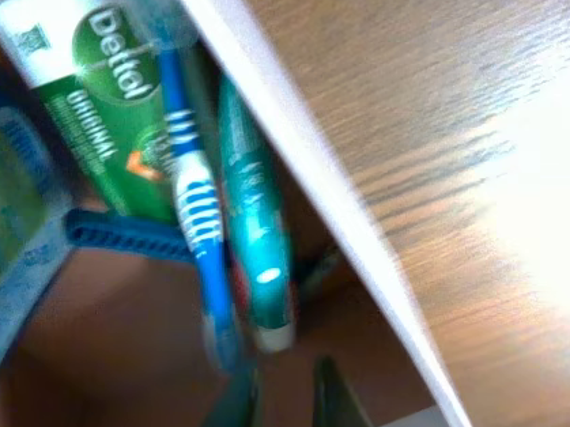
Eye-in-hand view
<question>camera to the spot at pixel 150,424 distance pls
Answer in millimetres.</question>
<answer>218 mm or so.</answer>
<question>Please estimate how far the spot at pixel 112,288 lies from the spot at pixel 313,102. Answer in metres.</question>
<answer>I'd say 0.129 m.</answer>
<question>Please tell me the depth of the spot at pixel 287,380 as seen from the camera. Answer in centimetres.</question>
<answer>Roughly 18.5 cm.</answer>
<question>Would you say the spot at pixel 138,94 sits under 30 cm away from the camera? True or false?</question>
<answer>True</answer>
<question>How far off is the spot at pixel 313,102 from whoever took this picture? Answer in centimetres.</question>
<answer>17.3 cm, roughly.</answer>
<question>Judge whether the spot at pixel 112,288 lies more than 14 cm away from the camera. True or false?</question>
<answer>True</answer>
